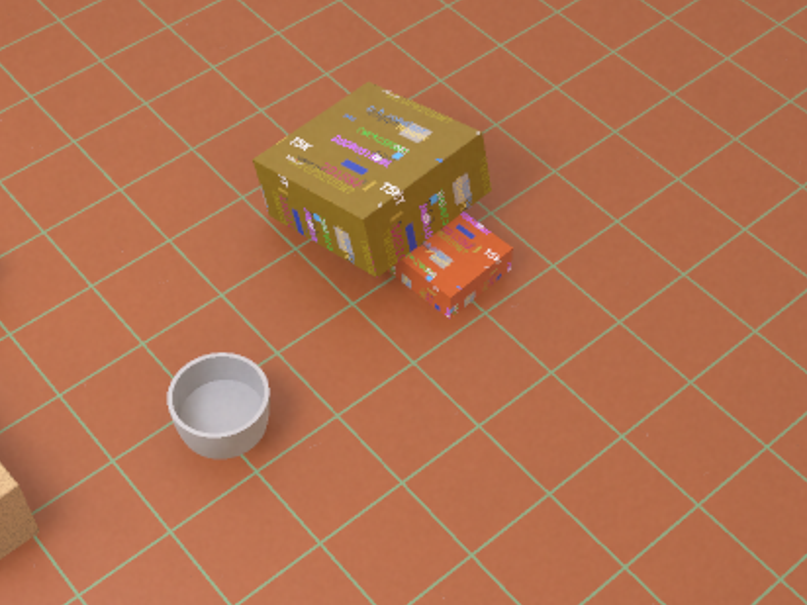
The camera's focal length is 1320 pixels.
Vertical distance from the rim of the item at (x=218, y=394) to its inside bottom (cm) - 2.1 centimeters
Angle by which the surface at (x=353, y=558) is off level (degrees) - 0 degrees
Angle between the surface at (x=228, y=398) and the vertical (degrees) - 90 degrees
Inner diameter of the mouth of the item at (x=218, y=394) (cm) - 5.1 centimeters
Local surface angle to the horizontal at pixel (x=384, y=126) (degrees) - 14 degrees
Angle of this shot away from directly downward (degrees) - 38 degrees
